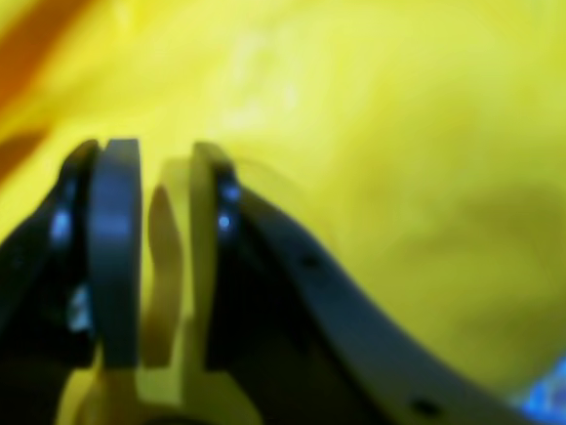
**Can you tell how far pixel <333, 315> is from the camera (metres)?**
Maybe 0.074 meters.

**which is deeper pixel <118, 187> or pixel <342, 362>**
It would be pixel <118, 187>.

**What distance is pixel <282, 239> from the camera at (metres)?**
About 0.090 meters from the camera.

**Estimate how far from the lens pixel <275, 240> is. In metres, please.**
Maybe 0.088 meters.

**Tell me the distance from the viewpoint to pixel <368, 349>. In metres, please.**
Pixel <368, 349> sits about 0.069 meters away.

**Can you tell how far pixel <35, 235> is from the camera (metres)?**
About 0.082 meters.

